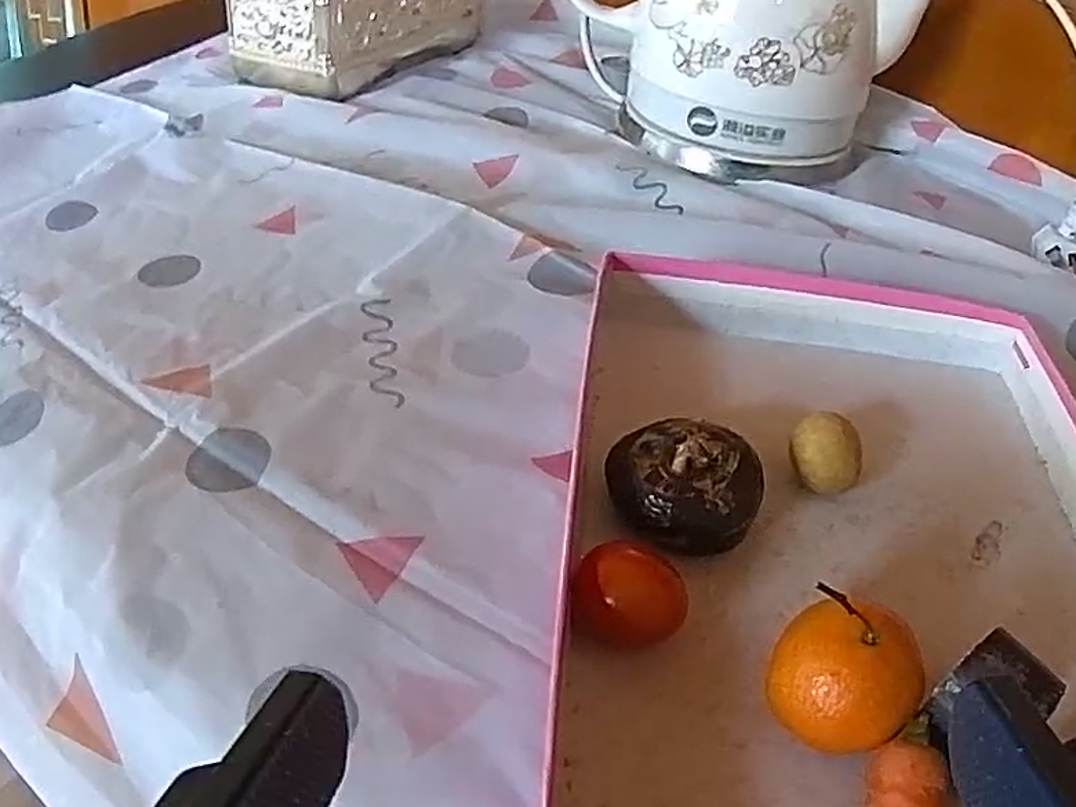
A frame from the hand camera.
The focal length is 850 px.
Prompt: What distance separates the gold tissue box from the camera?
A: 26.1in
B: 18.4in
Response: B

Prompt: Looking at the picture, what's the actual width of the red tomato?
A: 1.2in
B: 2.6in
C: 0.6in
D: 0.3in
Response: A

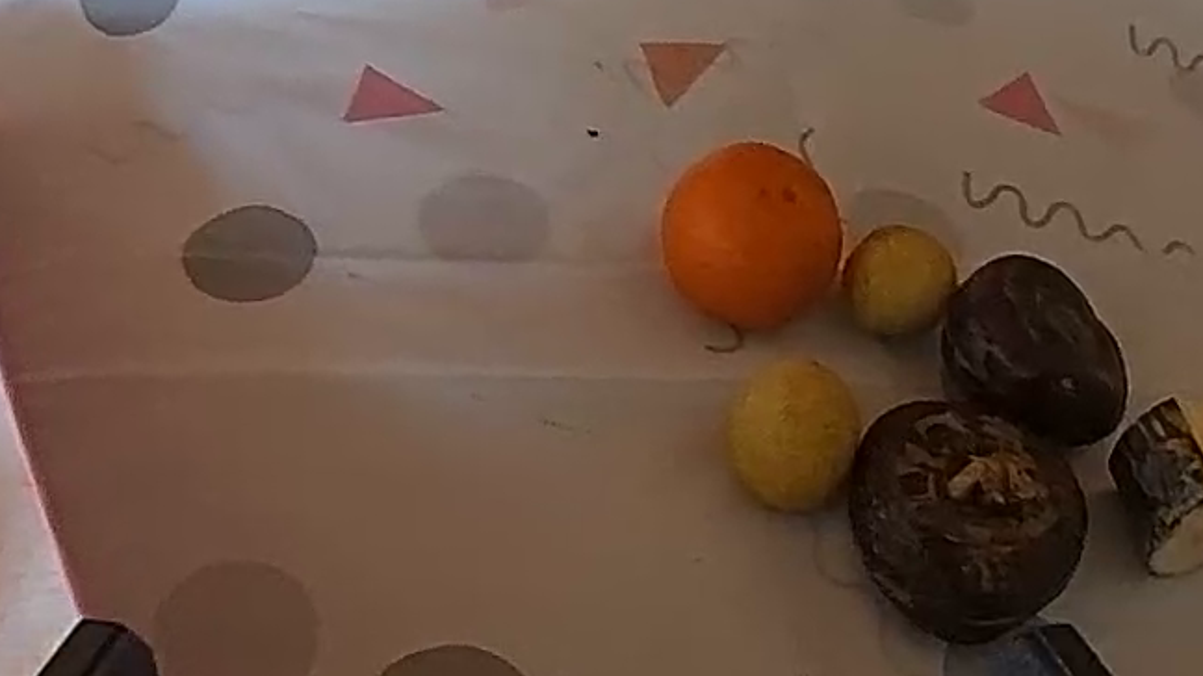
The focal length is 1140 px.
Prompt: What distance separates the orange @ [750, 220] from the camera?
A: 5.6in
B: 9.1in
Response: B

Prompt: Looking at the picture, what's the actual width of the orange @ [750, 220]?
A: 6.2in
B: 3.0in
C: 12.7in
D: 1.5in
Response: D

